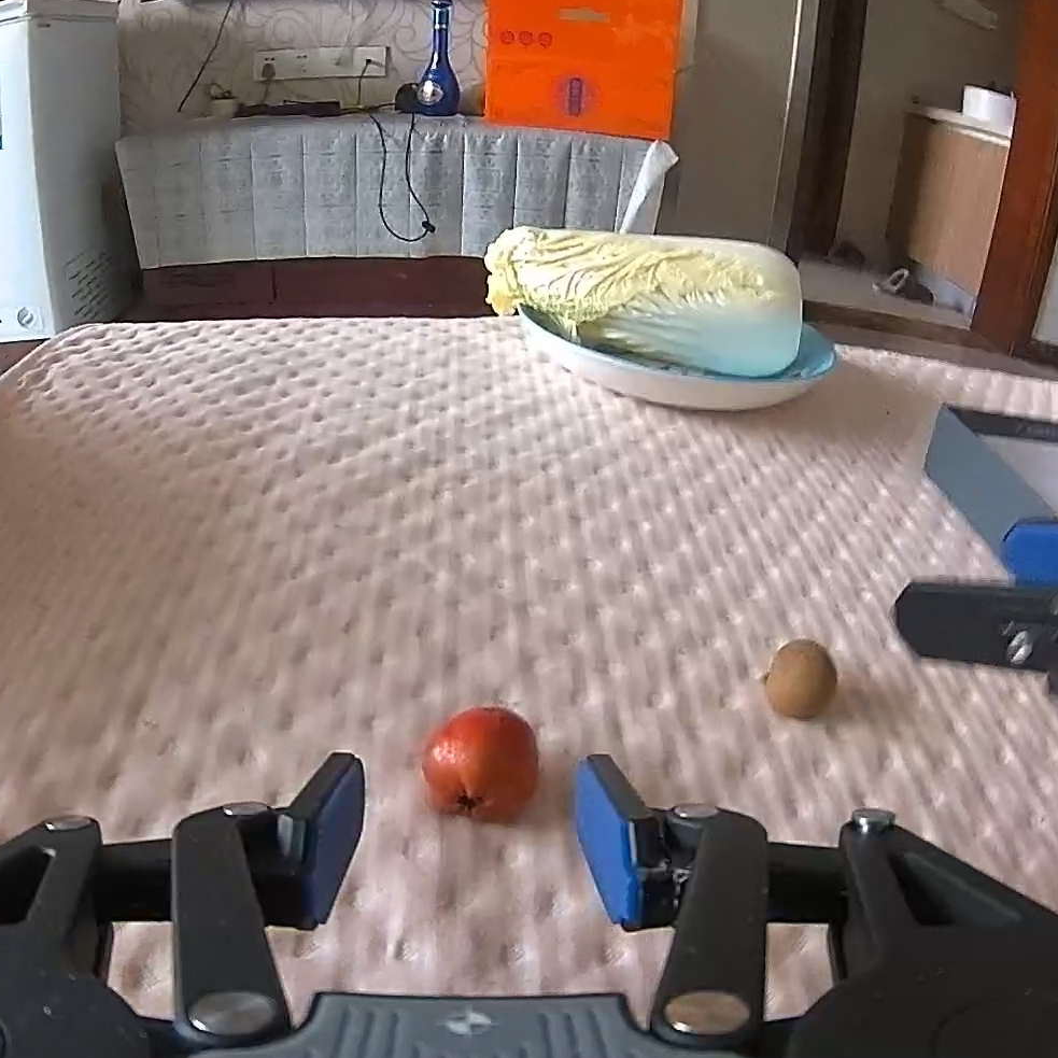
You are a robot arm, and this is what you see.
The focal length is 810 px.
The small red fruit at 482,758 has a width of 0.03 m.
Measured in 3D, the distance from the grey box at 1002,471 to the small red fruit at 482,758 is 0.30 m.
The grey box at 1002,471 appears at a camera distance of 0.33 m.
